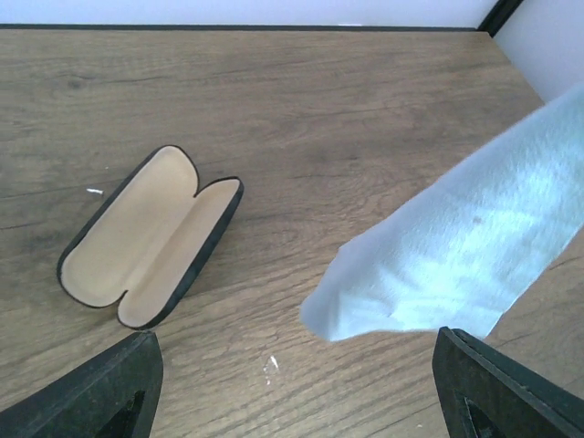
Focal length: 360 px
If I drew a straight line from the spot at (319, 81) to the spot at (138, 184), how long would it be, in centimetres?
It's about 30.7 cm.
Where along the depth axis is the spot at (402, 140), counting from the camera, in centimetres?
That's 49.1 cm.
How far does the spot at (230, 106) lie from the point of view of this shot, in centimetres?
It's about 44.0 cm away.
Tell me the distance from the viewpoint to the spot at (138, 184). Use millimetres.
Around 311 mm.
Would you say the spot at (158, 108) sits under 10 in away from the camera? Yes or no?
No.
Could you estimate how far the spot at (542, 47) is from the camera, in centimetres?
Maybe 66.6 cm.
